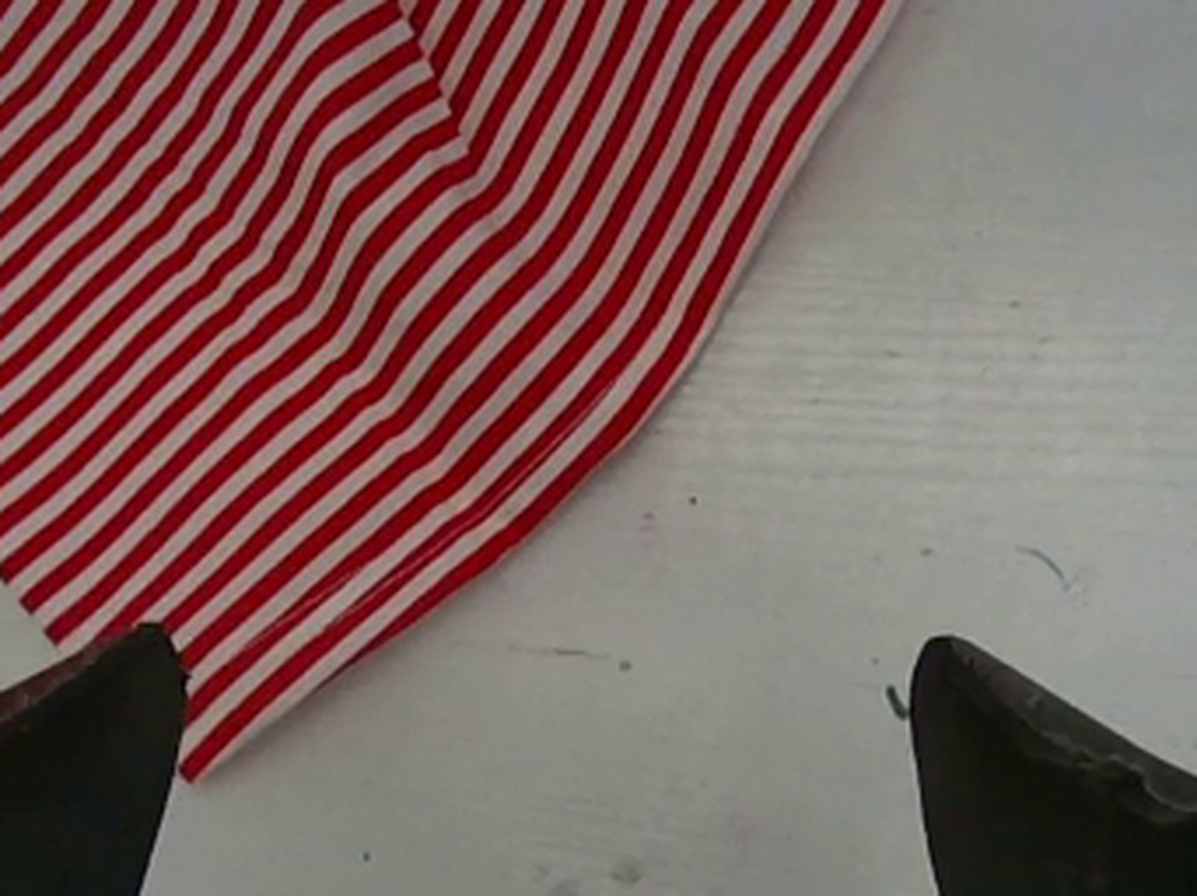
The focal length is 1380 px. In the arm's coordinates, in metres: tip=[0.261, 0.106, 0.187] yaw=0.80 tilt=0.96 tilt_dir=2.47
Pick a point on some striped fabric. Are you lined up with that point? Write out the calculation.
Striped fabric: at (253, 92)
Where the gripper would land if lowered vertically: (679, 634)
Error right in the picture ≈ -0.094 m
Error up in the picture ≈ 0.122 m
Picture right, in the arm's axes = (cos(yaw), sin(yaw)) = (cos(0.80), sin(0.80)) = (0.697, 0.717)
Picture up, in the arm's axes = (-sin(yaw), cos(yaw)) = (-0.717, 0.697)
Move = error right × picture right + error up × picture up = -0.094 × (0.697, 0.717) + 0.122 × (-0.717, 0.697) = (-0.153, 0.018) m
New position = tip + move = (0.261, 0.106) + (-0.153, 0.018) = (0.108, 0.124) m
Length of the move = √((-0.153)² + 0.018²) = 0.154 m
Lined up (within 0.02 m)? 0.154 ≥ 0.02, so no
